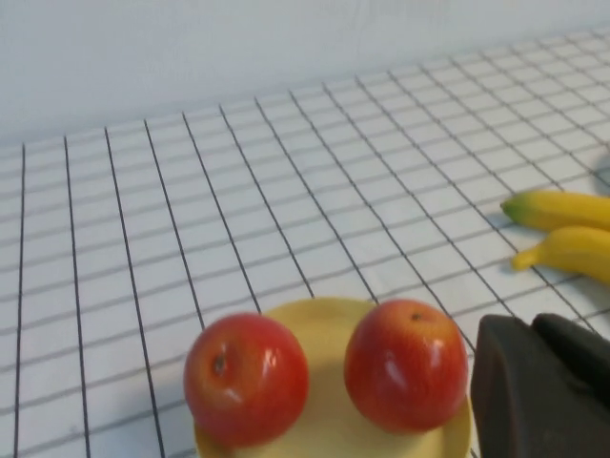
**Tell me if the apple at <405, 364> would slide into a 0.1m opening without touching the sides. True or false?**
true

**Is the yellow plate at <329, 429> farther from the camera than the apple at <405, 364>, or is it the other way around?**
the yellow plate

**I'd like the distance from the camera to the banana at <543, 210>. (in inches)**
about 20.2in

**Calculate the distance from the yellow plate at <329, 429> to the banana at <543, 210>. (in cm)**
about 27.6cm

